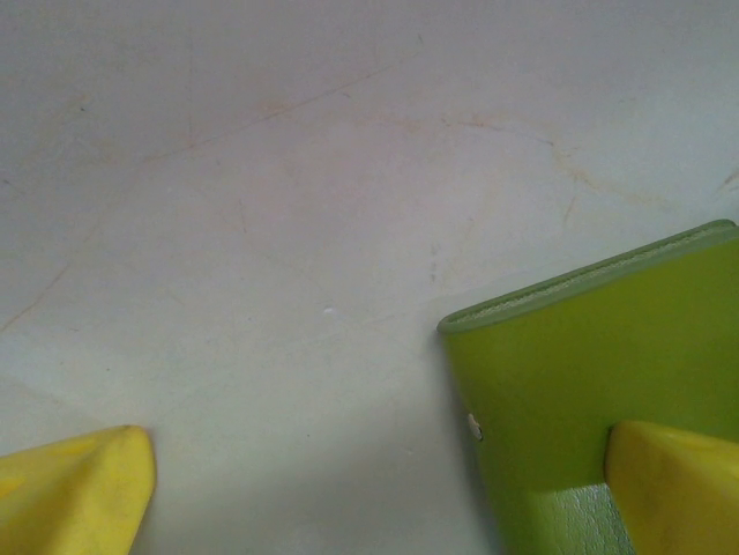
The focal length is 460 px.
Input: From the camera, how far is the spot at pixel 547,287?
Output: 0.101 m.
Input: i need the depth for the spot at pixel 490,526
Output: 0.103 m from the camera.
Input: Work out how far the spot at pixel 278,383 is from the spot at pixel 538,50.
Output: roughly 0.093 m
